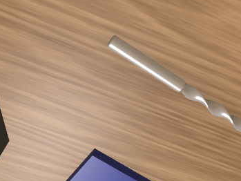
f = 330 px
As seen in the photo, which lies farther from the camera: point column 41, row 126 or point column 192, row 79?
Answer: point column 41, row 126
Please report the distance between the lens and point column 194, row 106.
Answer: 141 millimeters
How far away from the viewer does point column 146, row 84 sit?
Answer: 138 millimeters
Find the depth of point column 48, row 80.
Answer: 144 millimeters
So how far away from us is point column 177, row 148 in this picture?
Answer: 154 millimeters
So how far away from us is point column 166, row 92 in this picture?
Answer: 139 millimeters
